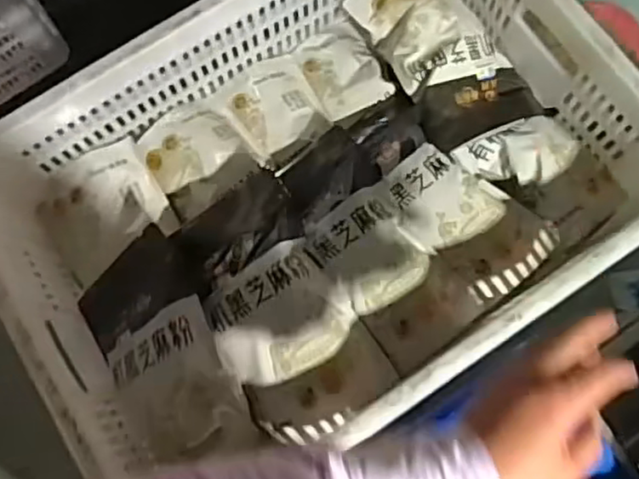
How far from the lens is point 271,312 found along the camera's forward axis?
0.65 meters

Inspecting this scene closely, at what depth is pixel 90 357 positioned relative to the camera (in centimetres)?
67.9

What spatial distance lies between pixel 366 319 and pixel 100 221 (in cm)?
30.2

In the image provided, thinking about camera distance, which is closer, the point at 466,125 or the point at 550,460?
the point at 550,460

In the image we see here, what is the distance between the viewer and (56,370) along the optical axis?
23.20 inches

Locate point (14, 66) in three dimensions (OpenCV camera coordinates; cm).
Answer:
(-58.7, -33.4, 126.3)

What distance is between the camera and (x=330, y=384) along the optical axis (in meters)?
0.64

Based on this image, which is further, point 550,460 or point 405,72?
point 405,72

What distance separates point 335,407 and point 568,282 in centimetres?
23.6

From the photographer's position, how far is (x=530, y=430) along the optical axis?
1.347 ft

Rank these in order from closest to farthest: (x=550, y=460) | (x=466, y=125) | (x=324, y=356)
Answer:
1. (x=550, y=460)
2. (x=324, y=356)
3. (x=466, y=125)

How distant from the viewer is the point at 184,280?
0.67 meters

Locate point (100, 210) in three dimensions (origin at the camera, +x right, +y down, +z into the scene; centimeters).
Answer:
(-23.7, -3.3, 72.4)

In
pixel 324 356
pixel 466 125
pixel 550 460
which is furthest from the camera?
pixel 466 125

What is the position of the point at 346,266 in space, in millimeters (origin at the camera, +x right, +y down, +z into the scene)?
(27, 26, 676)

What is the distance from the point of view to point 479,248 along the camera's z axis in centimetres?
68.5

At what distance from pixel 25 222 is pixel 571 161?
0.60 m

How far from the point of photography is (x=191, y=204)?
750 mm

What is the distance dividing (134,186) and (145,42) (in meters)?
0.17

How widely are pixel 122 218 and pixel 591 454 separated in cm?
50.6

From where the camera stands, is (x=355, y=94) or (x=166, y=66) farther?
(x=355, y=94)

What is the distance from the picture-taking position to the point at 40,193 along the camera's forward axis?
772 mm

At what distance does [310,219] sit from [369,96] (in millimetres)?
175
